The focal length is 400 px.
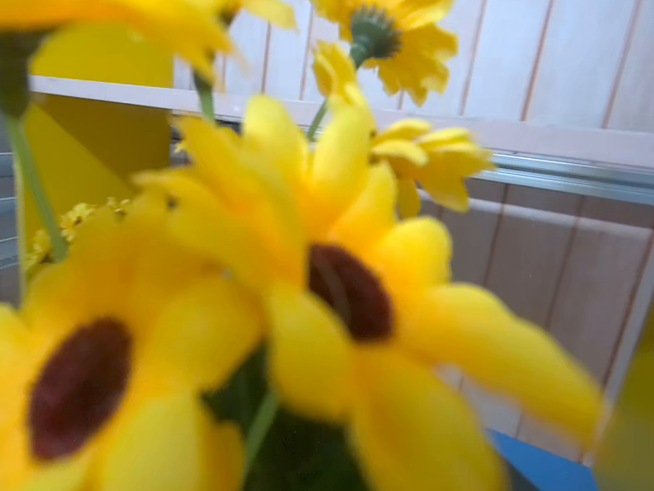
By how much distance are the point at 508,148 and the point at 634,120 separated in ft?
1.30

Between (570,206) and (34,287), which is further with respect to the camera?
(570,206)

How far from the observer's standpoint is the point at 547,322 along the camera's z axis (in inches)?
21.69

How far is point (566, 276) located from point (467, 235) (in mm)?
113

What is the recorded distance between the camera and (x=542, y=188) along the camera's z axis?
50.0 cm

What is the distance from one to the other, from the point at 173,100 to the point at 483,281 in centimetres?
45.6

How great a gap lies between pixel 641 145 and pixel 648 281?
41.1cm

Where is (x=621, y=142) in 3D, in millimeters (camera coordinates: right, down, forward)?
(112, -38, 176)

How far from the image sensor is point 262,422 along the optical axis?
0.06 meters

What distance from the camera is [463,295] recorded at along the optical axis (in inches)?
3.04

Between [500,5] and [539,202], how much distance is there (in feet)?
0.73

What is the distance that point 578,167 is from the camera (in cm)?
50.1

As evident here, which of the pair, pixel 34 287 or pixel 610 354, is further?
pixel 610 354

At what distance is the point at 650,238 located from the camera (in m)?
0.50

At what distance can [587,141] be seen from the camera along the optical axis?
0.18 m

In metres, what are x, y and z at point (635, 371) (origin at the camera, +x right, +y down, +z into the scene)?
(0.241, 0.092, 0.378)

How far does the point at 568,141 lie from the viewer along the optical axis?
7.15 inches

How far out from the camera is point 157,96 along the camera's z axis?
0.26 metres

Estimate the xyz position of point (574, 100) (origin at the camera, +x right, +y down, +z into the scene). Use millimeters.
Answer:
(272, -155, 497)

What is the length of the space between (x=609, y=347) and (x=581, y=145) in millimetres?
439
